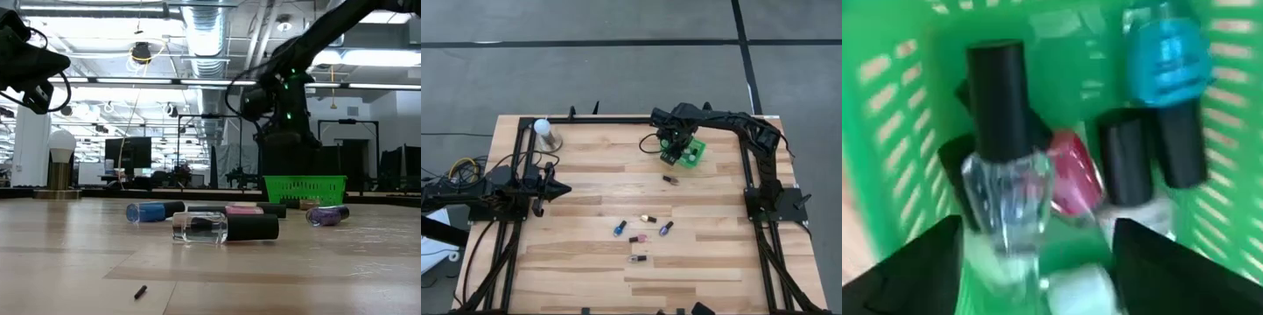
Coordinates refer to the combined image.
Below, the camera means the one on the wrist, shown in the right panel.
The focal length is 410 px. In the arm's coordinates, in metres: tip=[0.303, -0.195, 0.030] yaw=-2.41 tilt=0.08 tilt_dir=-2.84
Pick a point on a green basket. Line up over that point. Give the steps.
Green basket: at (871, 152)
Where the gripper would land: (1035, 218)
Offset right in the image ≈ -0.037 m
Offset up in the image ≈ 0.031 m
Image right, in the arm's axes = (cos(yaw), sin(yaw)) = (cos(-2.41), sin(-2.41)) = (-0.744, -0.668)
Image up, in the arm's axes = (-sin(yaw), cos(yaw)) = (0.668, -0.744)
Move = offset right × image right + offset up × image up = -0.037 × (-0.744, -0.668) + 0.031 × (0.668, -0.744) = (0.048, 0.002) m
Target = tip + move = (0.303, -0.195) + (0.048, 0.002) = (0.351, -0.193) m
Distance to move = √(0.048² + 0.002²) = 0.048 m
Lined up before the move (within 0.02 m)? 0.048 ≥ 0.02, so no
